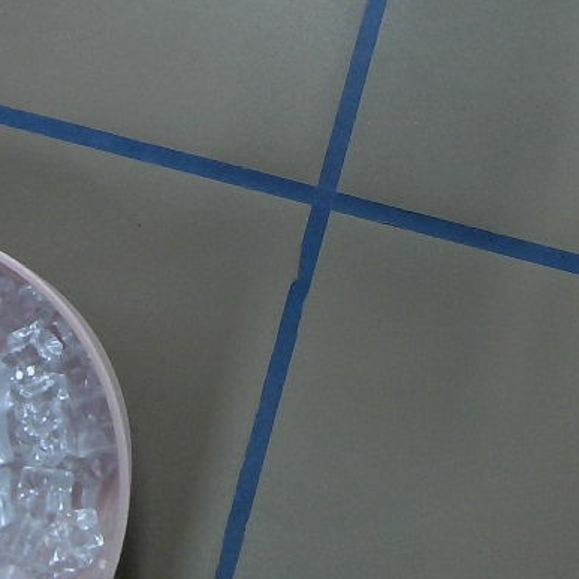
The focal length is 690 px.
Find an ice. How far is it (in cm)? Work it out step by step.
Position in the image: (44, 489)
Opposite edges: (17, 489), (70, 495)
Size in pixels = sqrt((70 - 17)^2 + (495 - 489)^2) = 53 px
Actual size: about 2.3 cm
Depth = focal length * actual size / size in pixels = 690 * 2.3 / 53 = 29.9 cm
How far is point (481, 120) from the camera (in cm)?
36.1
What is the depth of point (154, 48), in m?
0.369
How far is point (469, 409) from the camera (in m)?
0.351
